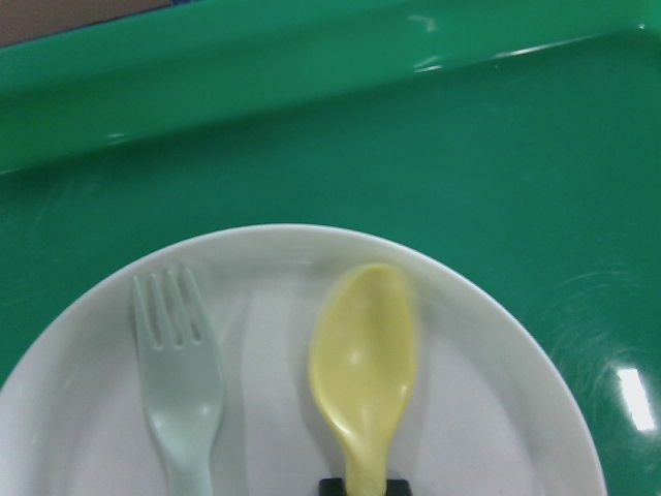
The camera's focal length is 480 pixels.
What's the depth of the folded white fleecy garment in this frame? I don't see the folded white fleecy garment anywhere in the frame.
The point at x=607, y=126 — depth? 16.4 centimeters
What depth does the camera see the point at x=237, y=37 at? 13.8 centimeters
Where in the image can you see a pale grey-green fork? x=180, y=381
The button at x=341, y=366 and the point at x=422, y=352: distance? I can't spot any button.
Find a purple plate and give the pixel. I don't see the purple plate anywhere in the frame.
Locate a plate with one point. x=495, y=414
